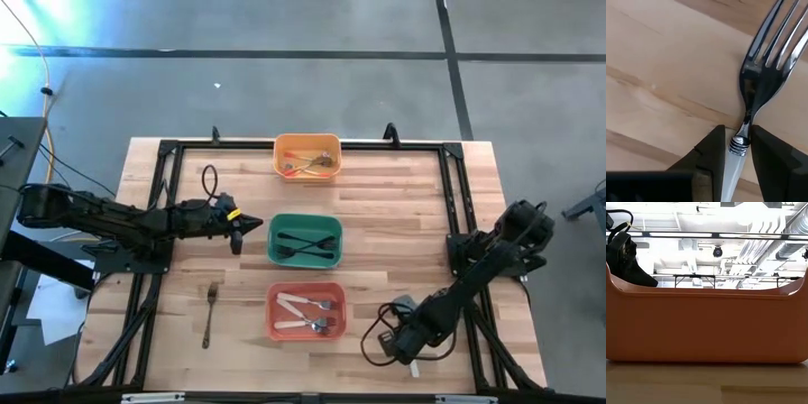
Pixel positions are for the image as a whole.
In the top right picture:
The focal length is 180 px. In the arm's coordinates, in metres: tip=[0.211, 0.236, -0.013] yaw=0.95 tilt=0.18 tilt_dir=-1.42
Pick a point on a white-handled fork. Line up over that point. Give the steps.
White-handled fork: at (755, 96)
Where the gripper would land: (740, 132)
Error right in the picture ~ 0.007 m
Error up in the picture ~ 0.028 m
Picture right, in the arm's axes = (cos(yaw), sin(yaw)) = (cos(0.95), sin(0.95)) = (0.582, 0.813)
Picture up, in the arm's axes = (-sin(yaw), cos(yaw)) = (-0.813, 0.582)
Move = error right * picture right + error up * picture up = 0.007 * (0.582, 0.813) + 0.028 * (-0.813, 0.582) = (-0.019, 0.022) m
New position = tip + move = (0.211, 0.236) + (-0.019, 0.022) = (0.192, 0.258) m
Distance to move = sqrt((-0.019)**2 + 0.022**2) = 0.029 m
Already lined up (within 0.02 m)? 0.029 >= 0.02, so no
